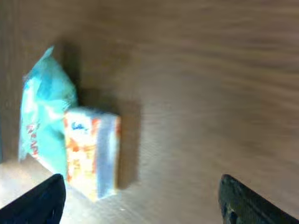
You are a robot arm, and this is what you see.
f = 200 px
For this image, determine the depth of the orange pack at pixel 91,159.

approximately 16.5 centimeters

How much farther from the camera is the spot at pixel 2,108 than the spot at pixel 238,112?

approximately 22.1 centimeters

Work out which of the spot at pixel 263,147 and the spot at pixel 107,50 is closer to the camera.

the spot at pixel 263,147

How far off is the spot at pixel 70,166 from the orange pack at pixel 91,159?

approximately 3.8 centimeters

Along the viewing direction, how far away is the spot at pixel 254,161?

approximately 11.8 centimeters

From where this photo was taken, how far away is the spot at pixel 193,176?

approximately 14.2 centimeters

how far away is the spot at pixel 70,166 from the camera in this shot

approximately 18.8 centimeters

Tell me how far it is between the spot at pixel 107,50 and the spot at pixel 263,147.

approximately 13.8 centimeters

